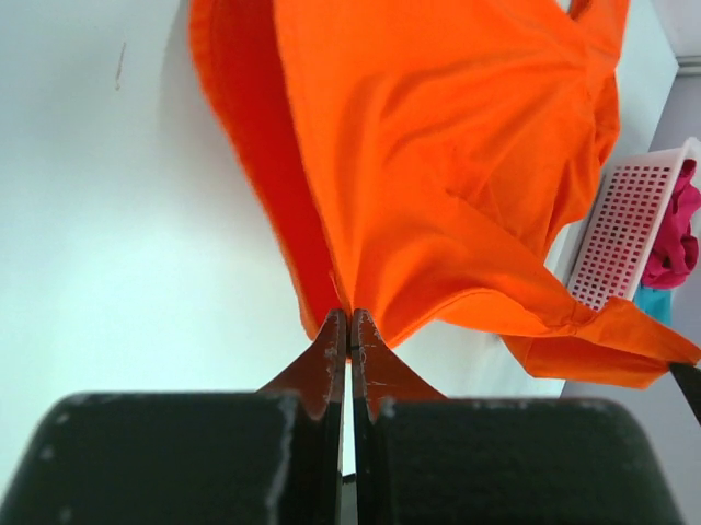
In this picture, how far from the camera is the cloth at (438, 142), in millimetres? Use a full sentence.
The cloth at (438, 142) appears at a camera distance of 407 millimetres.
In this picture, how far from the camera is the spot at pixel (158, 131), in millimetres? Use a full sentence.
The spot at pixel (158, 131) appears at a camera distance of 250 millimetres.
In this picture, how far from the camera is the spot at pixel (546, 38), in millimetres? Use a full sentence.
The spot at pixel (546, 38) appears at a camera distance of 459 millimetres.
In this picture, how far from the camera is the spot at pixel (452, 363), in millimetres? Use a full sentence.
The spot at pixel (452, 363) appears at a camera distance of 544 millimetres.
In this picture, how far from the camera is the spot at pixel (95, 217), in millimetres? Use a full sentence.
The spot at pixel (95, 217) appears at a camera distance of 241 millimetres.
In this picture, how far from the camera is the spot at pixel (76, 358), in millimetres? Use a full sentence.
The spot at pixel (76, 358) appears at a camera distance of 256 millimetres.
